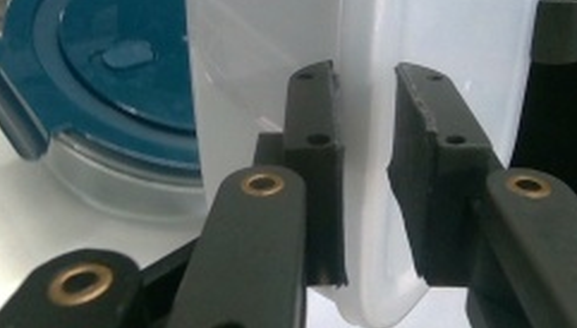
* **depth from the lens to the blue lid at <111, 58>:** 9 in
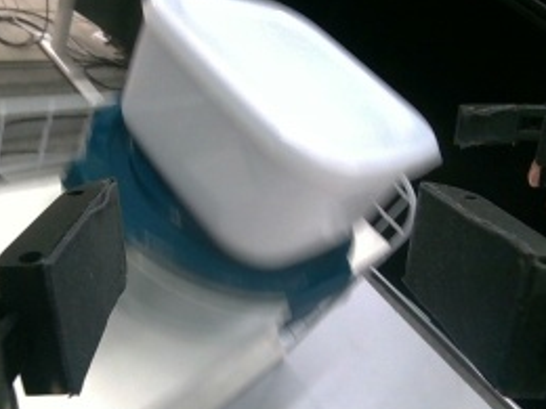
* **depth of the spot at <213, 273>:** 8 in
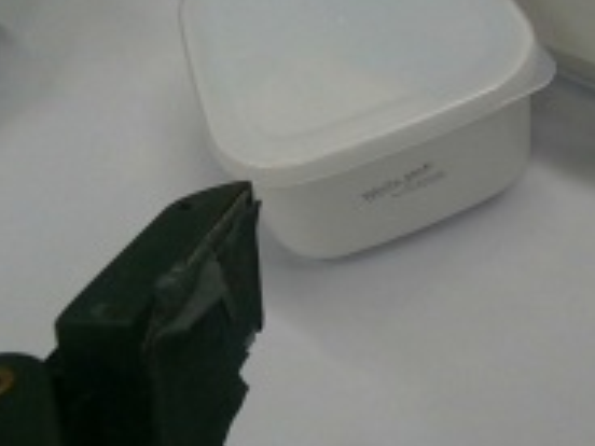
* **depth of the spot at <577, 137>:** 11 in
